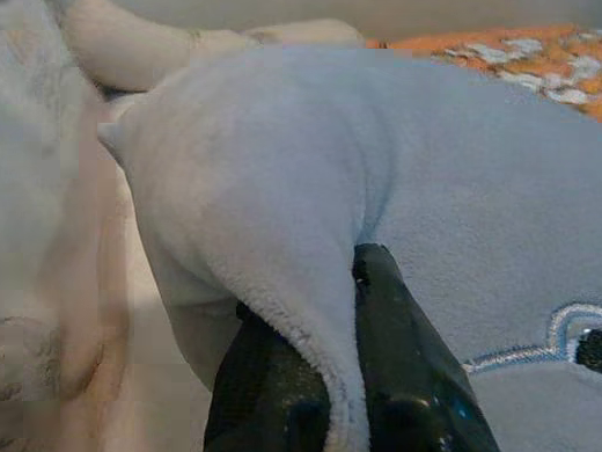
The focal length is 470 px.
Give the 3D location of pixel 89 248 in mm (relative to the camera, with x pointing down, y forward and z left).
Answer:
(25, 520, 236)

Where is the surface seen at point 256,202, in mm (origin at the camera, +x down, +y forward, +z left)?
(-4, 73, 7)

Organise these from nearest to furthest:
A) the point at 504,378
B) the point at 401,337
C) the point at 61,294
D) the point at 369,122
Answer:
the point at 401,337
the point at 504,378
the point at 369,122
the point at 61,294

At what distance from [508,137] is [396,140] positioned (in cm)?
3.5

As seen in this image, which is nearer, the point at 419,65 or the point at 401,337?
the point at 401,337

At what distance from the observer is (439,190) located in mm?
116

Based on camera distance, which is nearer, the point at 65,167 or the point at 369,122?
the point at 369,122

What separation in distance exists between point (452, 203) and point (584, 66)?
119.4 cm

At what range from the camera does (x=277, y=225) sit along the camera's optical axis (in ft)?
0.23

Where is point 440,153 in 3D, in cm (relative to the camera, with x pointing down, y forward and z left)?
(-1.9, 12.3, -3.6)

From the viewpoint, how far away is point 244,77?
0.12 meters

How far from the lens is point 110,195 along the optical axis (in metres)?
0.66

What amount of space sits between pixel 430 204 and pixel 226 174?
0.180 ft

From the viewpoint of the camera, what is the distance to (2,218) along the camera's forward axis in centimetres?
32.3

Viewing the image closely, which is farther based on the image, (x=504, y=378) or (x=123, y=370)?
(x=123, y=370)

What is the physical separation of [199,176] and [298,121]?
0.03 meters

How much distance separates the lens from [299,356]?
6.1 centimetres

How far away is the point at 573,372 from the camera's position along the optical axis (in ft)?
0.30

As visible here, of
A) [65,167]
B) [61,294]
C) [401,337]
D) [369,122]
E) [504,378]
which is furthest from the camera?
[65,167]

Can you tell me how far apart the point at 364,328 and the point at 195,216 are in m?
0.03

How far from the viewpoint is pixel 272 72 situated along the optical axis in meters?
0.12

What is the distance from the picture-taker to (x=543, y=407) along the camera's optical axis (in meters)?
0.09
